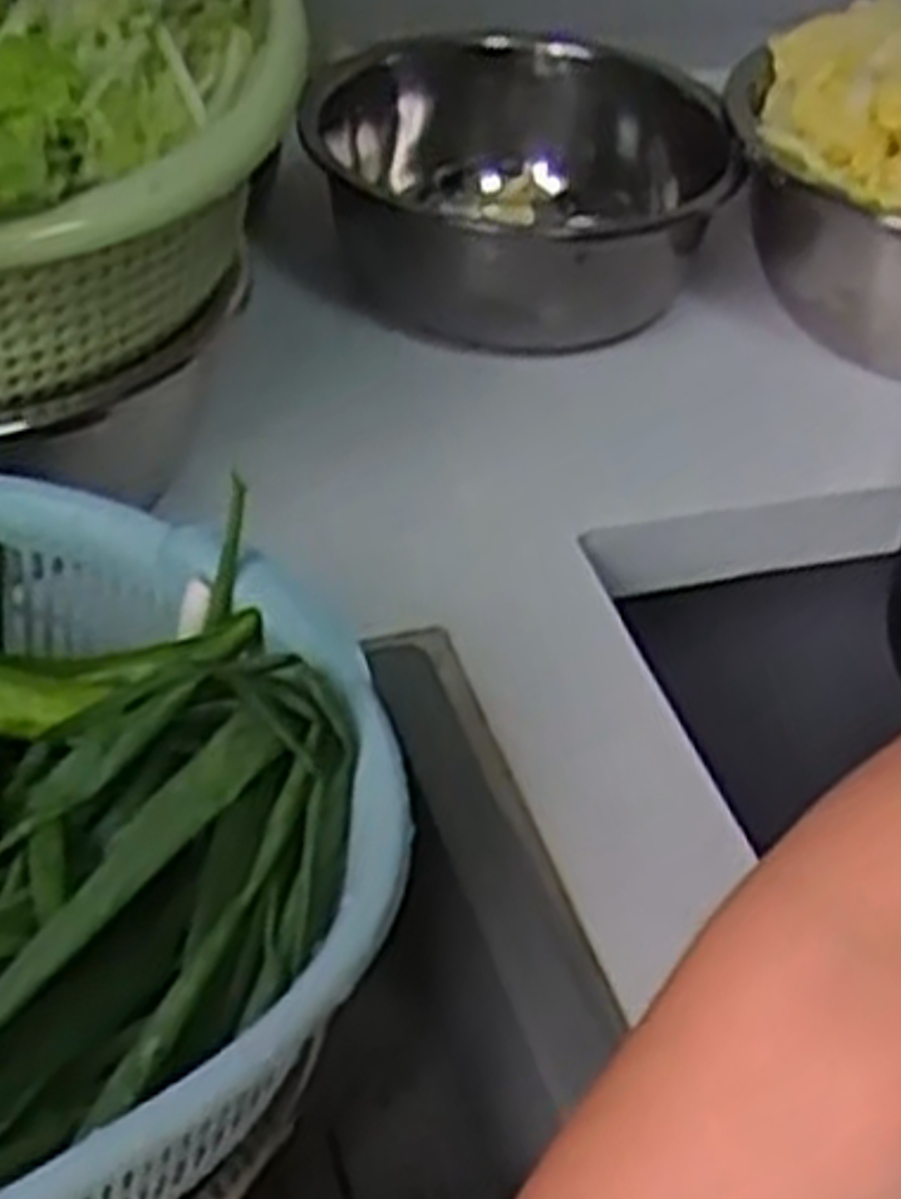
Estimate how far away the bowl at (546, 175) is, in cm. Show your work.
Edges: (310, 158), (742, 158)
True span ≈ 20.6 cm
Span in the image = 742 − 310 = 432 px
Focal length ≈ 1720 px
Distance from the camera = focal length × true span ÷ span in the image = 1720 × 20.6 ÷ 432 = 82.0 cm
